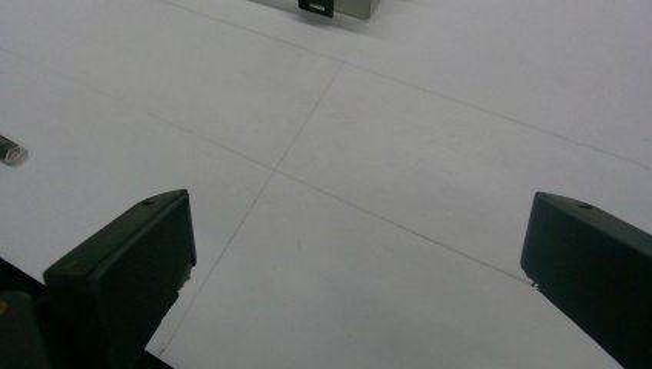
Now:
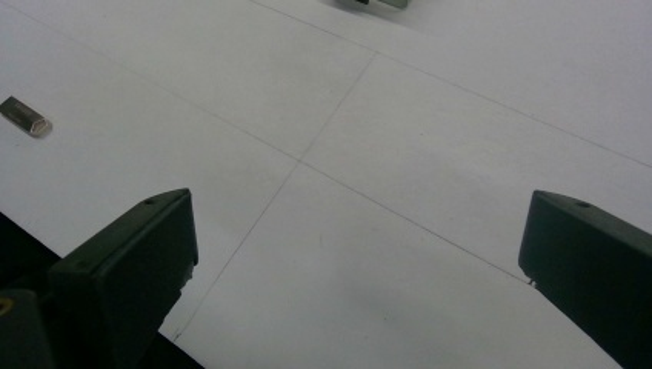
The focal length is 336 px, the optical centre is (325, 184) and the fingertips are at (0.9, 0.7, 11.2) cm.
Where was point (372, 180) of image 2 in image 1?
[348, 184]
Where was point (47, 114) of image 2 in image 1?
[22, 142]
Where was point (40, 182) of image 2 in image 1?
[17, 209]
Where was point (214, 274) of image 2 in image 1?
[197, 286]
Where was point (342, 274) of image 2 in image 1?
[323, 277]
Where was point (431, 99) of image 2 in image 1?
[400, 103]
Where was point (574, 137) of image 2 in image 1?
[543, 133]
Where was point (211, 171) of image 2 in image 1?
[188, 185]
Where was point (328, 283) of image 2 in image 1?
[310, 286]
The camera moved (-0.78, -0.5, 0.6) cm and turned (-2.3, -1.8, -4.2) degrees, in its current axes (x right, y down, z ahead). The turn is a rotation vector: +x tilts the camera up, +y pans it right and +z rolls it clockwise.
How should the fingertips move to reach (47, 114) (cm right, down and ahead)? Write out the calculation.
Same point in image 1: (22, 142)
Lens distortion: small
With the camera's turn undone = (22, 142) rotated by (2.3, 1.8, 4.2) degrees = (43, 108)
Disparity in y = 108 − 114 = -6 px, too small to triangulate
Estimated depth ≈ 20.8 cm
Right of the camera ≈ -17.4 cm
Down from the camera ≈ -4.4 cm
From the fingertips = (right, down, depth) − fingertips = (-17.4, -4.4, 20.8) − (0.9, 0.7, 11.2) = (-18.3, -5.1, 9.6) cm
If I closed now, would that point be between the fingertips? no
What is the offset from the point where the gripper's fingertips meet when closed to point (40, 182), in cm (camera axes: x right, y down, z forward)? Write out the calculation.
Same point in image 1: (17, 209)
Lens distortion: small
With the camera's turn undone = (17, 209) rotated by (2.3, 1.8, 4.2) degrees = (36, 173)
Disparity in y = 173 − 182 = -9 px, too small to triangulate
Estimated depth ≈ 19.0 cm
Right of the camera ≈ -16.3 cm
Down from the camera ≈ -0.1 cm
From the fingertips = (right, down, depth) − fingertips = (-16.3, -0.1, 19.0) − (0.9, 0.7, 11.2) = (-17.2, -0.8, 7.8) cm
If I closed now, would that point be between the fingertips? no
